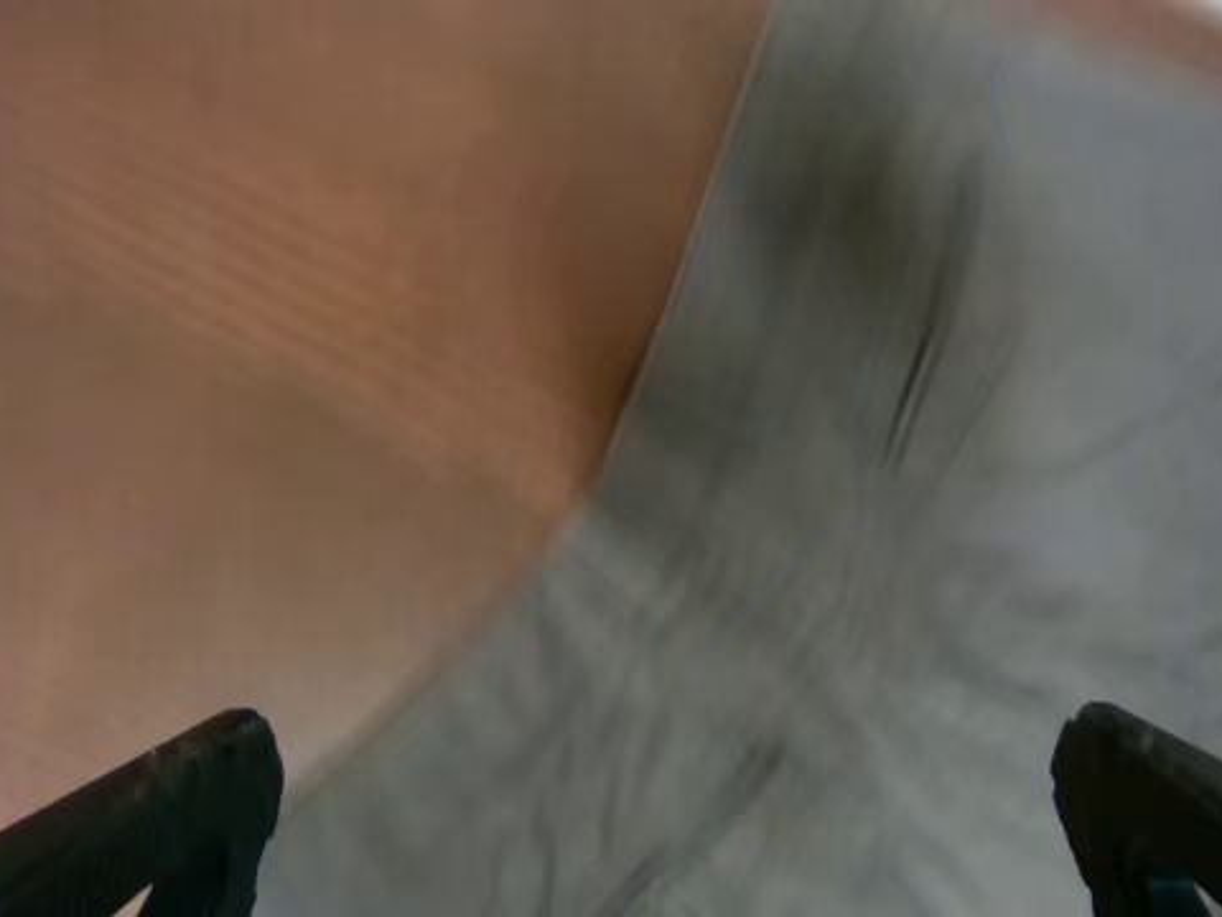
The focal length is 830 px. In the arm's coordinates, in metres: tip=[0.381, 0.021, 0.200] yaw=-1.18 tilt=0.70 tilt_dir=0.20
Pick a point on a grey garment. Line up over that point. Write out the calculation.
Grey garment: at (1034, 482)
Going straight down, the gripper lands at: (575, 681)
Error right in the picture: about 0.183 m
Error up in the picture: about 0.078 m
Picture right, in the arm's axes = (cos(yaw), sin(yaw)) = (cos(-1.18), sin(-1.18)) = (0.381, -0.925)
Picture up, in the arm's axes = (-sin(yaw), cos(yaw)) = (0.925, 0.381)
Move = error right * picture right + error up * picture up = 0.183 * (0.381, -0.925) + 0.078 * (0.925, 0.381) = (0.142, -0.140) m
Goal = tip + move = (0.381, 0.021) + (0.142, -0.140) = (0.523, -0.119) m
Length of the move = sqrt(0.142^2 + (-0.140)^2) = 0.199 m
Lined up to begin with (within 0.02 m)? 0.199 >= 0.02, so no
